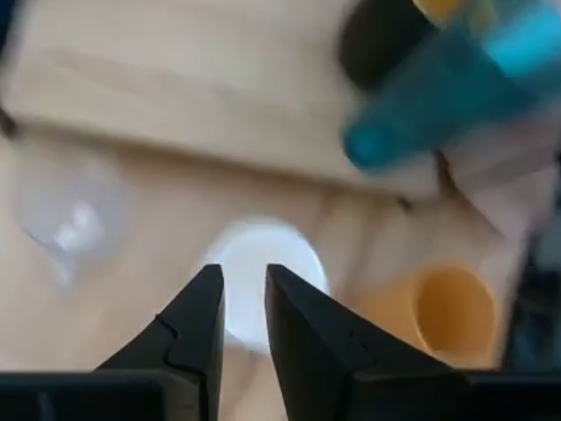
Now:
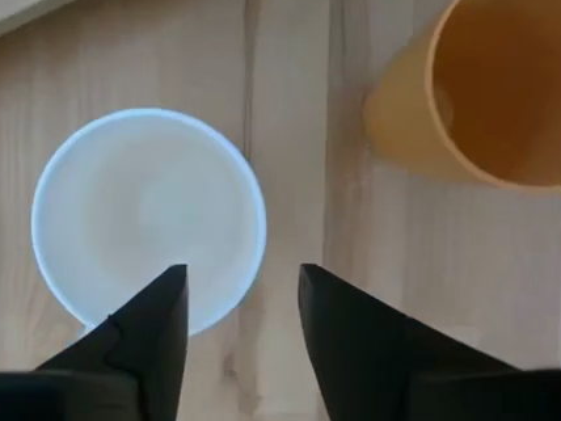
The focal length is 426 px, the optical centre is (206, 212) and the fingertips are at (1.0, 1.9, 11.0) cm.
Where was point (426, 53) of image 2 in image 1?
[407, 287]
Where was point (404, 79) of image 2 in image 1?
[387, 296]
